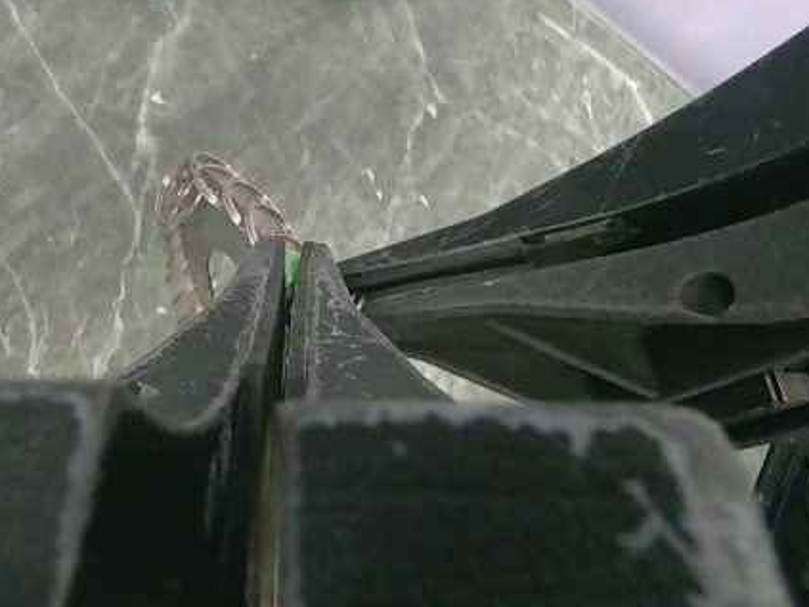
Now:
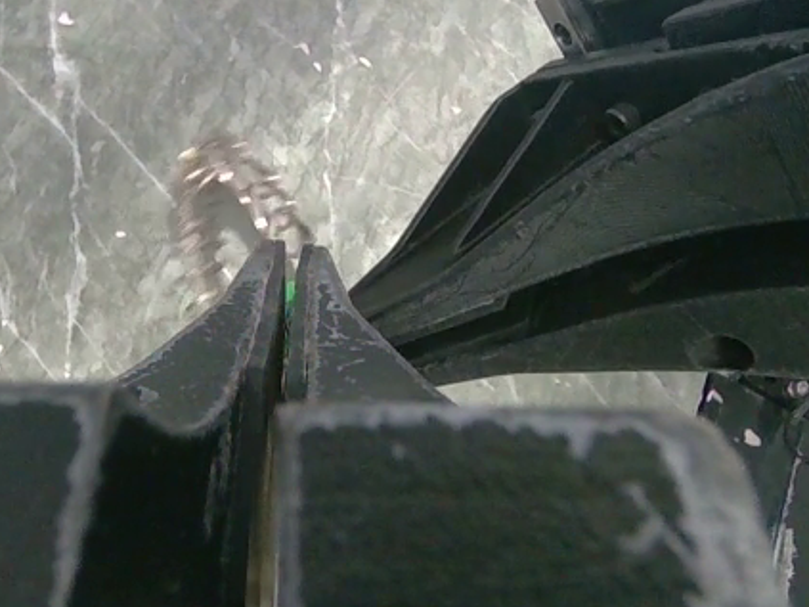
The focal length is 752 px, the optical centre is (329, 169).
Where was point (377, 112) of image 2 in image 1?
hidden
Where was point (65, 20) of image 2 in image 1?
[157, 99]
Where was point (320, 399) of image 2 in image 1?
on the gripper
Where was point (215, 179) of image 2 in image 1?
hidden
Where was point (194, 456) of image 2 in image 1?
on the gripper
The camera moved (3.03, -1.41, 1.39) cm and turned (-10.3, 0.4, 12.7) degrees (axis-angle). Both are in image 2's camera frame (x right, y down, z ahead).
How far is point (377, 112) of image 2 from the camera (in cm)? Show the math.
In image 1: hidden, so can't triangulate
Estimated depth ≈ 47.6 cm
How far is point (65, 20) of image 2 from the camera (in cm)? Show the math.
In image 1: (157, 99)
Lens distortion: small
With the camera's turn undone = (157, 99) rotated by (10.3, -0.4, -12.7) degrees = (120, 2)
Disparity in x = 120 - 65 = 55 px
Pixels from centre = 120 - 329 = -209 px
Depth = (focal length * move right - pixels from centre * move ahead) / disparity = (752 * 3.03 - (-209) * 1.39) / 55 = (2278.56 - (-290.51)) / 55 = 2569.07 / 55 = 46.7 cm
